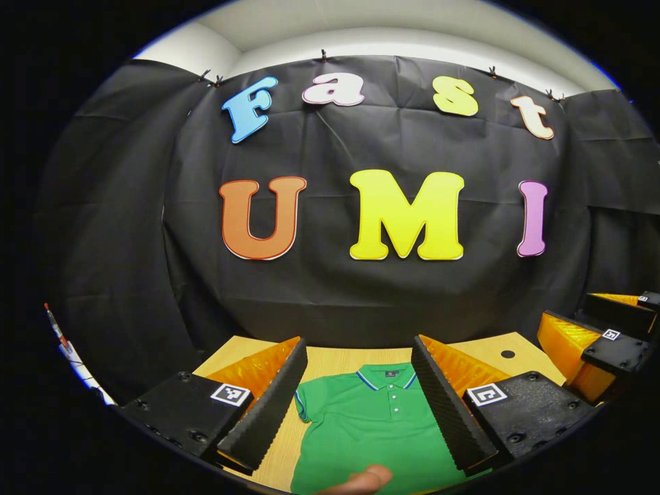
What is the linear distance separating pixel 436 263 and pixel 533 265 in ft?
1.159

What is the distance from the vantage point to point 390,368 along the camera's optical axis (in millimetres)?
514

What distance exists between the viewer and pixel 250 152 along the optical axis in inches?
27.72

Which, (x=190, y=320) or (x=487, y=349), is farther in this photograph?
(x=190, y=320)

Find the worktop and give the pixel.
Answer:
(339,357)

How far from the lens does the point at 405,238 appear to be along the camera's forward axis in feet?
1.983

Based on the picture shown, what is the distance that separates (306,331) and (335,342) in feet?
0.342

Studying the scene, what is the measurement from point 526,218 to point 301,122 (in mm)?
849

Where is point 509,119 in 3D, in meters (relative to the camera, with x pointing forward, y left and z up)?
(0.460, -0.620, 0.554)

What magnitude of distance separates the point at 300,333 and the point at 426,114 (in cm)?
96.6

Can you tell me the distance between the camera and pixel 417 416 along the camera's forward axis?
0.309m

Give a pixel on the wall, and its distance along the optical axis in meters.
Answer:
[367,302], 0.640 meters

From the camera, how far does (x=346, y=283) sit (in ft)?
2.127

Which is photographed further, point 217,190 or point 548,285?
point 217,190

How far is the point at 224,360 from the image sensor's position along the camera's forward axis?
0.559m

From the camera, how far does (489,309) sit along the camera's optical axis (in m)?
0.549

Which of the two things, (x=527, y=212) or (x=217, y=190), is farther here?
(x=217, y=190)

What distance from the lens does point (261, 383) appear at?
0.280 ft

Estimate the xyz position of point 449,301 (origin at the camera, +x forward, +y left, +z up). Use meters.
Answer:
(0.591, -0.366, -0.192)

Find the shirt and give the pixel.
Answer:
[374, 426]
